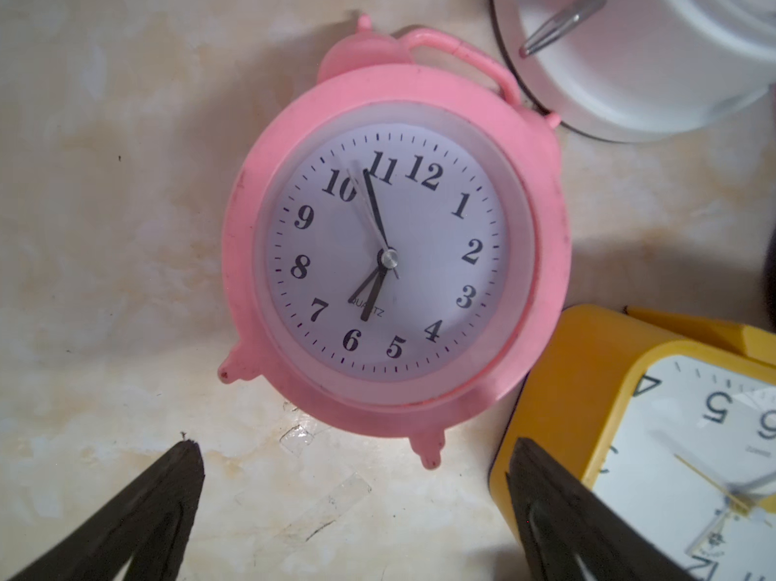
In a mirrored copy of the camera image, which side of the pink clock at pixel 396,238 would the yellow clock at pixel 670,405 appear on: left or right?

Left.

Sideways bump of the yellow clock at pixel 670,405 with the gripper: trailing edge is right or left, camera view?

Left.

